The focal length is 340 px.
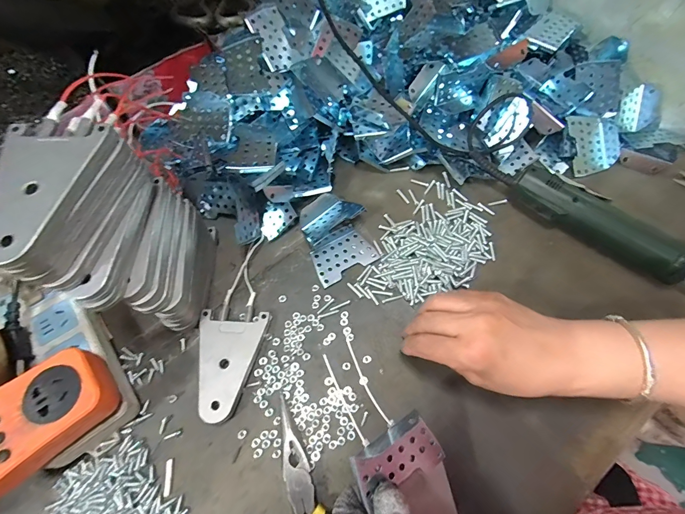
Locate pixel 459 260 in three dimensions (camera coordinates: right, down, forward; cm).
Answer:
(12.9, 0.4, 37.7)

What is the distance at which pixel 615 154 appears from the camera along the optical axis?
0.43 m

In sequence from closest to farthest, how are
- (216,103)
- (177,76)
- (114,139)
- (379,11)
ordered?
1. (114,139)
2. (216,103)
3. (177,76)
4. (379,11)

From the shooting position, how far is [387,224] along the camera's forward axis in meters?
0.40

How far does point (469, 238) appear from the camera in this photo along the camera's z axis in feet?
1.28

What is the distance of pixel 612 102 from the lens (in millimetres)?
435

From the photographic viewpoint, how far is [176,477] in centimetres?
30.0

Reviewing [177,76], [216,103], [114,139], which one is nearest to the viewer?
[114,139]

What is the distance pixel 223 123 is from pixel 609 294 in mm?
448

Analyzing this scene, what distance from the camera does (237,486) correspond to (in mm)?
299

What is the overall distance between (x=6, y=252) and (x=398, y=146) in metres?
0.37

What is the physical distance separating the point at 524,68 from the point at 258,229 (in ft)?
1.27

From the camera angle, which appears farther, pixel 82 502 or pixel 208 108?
pixel 208 108

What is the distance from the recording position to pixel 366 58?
0.42 metres

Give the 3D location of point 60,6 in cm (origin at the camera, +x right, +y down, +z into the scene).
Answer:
(-35.7, -31.7, 43.6)

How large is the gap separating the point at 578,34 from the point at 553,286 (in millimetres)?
339

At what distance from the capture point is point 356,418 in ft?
1.04

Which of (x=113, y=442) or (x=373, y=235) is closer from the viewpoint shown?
(x=113, y=442)

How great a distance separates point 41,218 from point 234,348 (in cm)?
18.3

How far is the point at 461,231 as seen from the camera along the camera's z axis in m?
0.40

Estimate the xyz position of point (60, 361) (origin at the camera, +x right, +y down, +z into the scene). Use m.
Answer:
(-0.223, 0.082, 0.272)

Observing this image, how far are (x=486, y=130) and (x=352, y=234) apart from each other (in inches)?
8.21

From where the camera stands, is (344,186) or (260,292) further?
(344,186)
